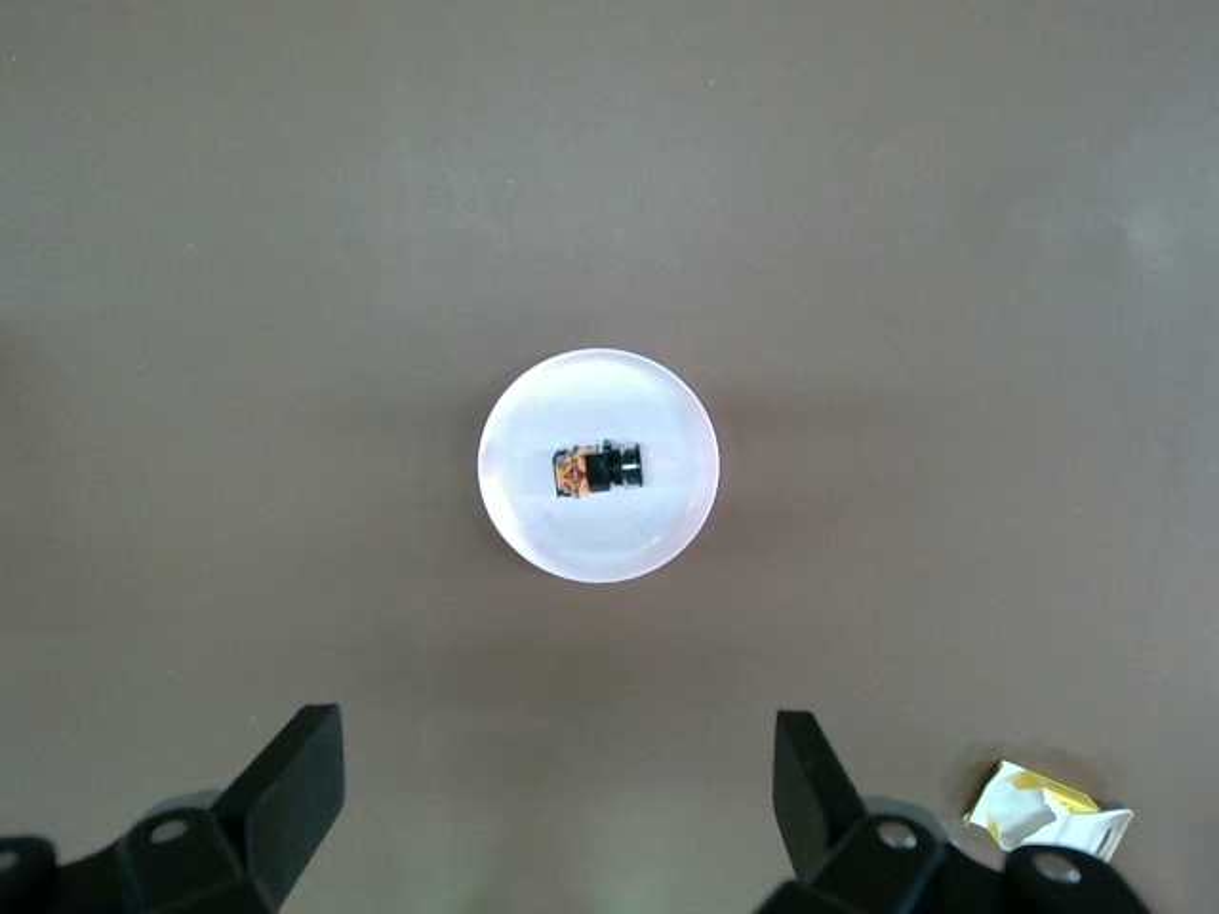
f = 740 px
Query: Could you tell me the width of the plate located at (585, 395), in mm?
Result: About 185 mm across.
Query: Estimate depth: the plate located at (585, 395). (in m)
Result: 0.569 m or so.
